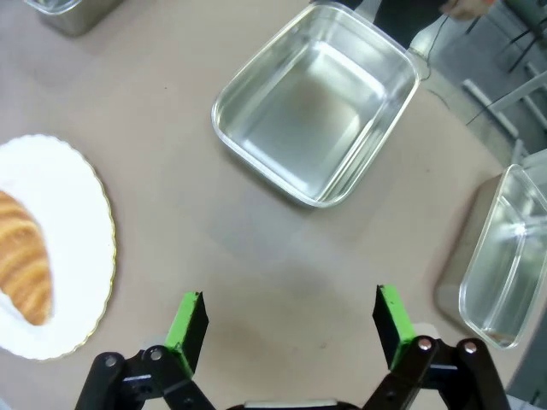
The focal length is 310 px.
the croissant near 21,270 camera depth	8.0in
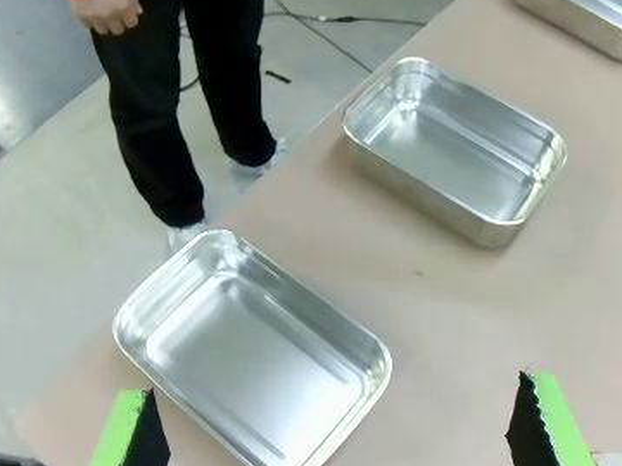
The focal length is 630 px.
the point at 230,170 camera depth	67.1in
